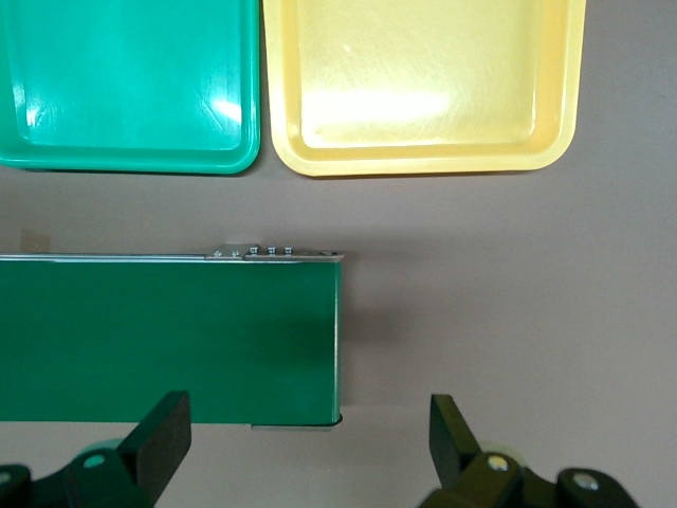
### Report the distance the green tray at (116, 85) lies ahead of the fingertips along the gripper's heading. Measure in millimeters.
236 mm

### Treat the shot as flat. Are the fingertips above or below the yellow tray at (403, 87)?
below

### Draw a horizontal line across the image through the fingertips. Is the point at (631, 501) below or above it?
below

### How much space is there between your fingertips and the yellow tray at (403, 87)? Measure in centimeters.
30.7 cm

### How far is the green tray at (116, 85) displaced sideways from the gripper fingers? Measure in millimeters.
left by 194 mm

